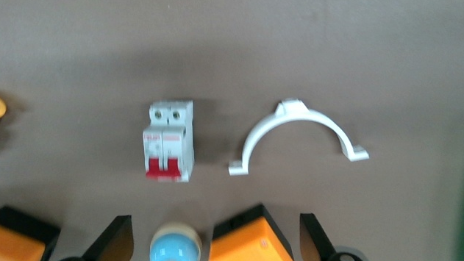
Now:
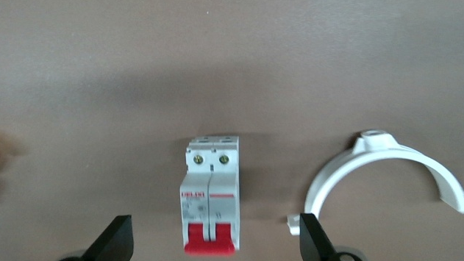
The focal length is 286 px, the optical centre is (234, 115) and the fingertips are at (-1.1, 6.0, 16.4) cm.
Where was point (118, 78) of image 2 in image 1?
[102, 54]
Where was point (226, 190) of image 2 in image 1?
[174, 134]
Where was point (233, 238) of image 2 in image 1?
[179, 169]
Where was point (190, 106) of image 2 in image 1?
[155, 77]
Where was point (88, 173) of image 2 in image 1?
[79, 127]
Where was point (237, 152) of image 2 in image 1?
[187, 111]
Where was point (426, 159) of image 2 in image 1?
[327, 121]
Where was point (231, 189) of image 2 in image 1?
[178, 133]
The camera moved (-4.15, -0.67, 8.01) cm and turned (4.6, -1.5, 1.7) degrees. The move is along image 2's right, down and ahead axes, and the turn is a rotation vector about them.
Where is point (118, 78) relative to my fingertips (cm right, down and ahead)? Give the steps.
Same point in image 1: (102, 54)
Lens distortion: small
Without the rotation = (102, 54) rotated by (-4.6, 1.5, -1.7) degrees = (111, 82)
Disparity in x = 111 − 118 = -7 px, too small to triangulate
Depth ≈ 22.9 cm
Right of the camera = (x − centre x) × depth ÷ focal length = (118 − 234) × 22.9 ÷ 286 = -9.3 cm
Down from the camera = (y − centre y) × depth ÷ focal length = (78 − 115) × 22.9 ÷ 286 = -3.0 cm
From the fingertips = (right, down, depth) − fingertips = (-9.3, -3.0, 22.9) − (-1.1, 6.0, 16.4) = (-8.2, -9.0, 6.5) cm
Between the fingers? no
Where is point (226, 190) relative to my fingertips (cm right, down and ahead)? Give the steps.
Same point in image 1: (174, 134)
Lens distortion: small
Without the rotation = (174, 134) rotated by (-4.6, 1.5, -1.7) degrees = (182, 159)
Disparity in x = 182 − 226 = -44 px
Pixels from centre = 182 − 234 = -52 px
Depth = (focal length × move right − pixels from centre × move ahead) ÷ disparity = (286 × (-4.15) − (-52) × 8.01) ÷ (-44) = (-1186.9 − (-416.52)) ÷ (-44) = -770.38 ÷ (-44) = 17.5 cm
Right of the camera = (x − centre x) × depth ÷ focal length = (226 − 234) × 17.5 ÷ 286 = -0.5 cm
Down from the camera = (y − centre y) × depth ÷ focal length = (190 − 115) × 17.5 ÷ 286 = 4.6 cm
From the fingertips = (right, down, depth) − fingertips = (-0.5, 4.6, 17.5) − (-1.1, 6.0, 16.4) = (0.6, -1.4, 1.1) cm
Between the fingers? maybe
